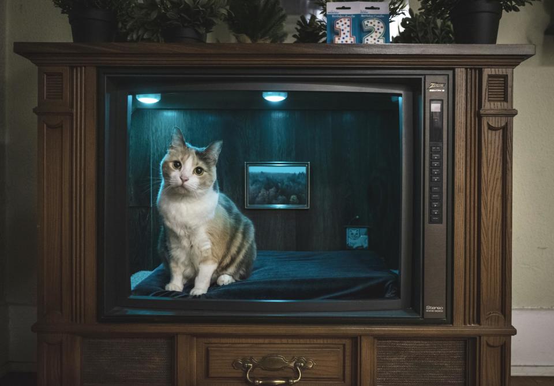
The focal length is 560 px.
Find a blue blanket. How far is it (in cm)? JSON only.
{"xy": [296, 278], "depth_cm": 115.6}
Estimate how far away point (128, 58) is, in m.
1.073
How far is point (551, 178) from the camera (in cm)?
141.7
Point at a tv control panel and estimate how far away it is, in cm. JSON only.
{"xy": [435, 193], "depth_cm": 108.0}
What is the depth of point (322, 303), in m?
1.119
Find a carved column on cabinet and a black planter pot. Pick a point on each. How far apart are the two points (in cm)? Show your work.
Carved column on cabinet: pixel (496, 197), depth ≈ 107.0 cm
Black planter pot: pixel (92, 25), depth ≈ 110.3 cm
Gap in the image plane ≈ 85.6 cm
Depth gap = 110.3 - 107.0 = 3.3 cm
Distance = sqrt(gap in the image plane^2 + depth gap^2) = sqrt(85.6^2 + 3.3^2) = 85.7 cm
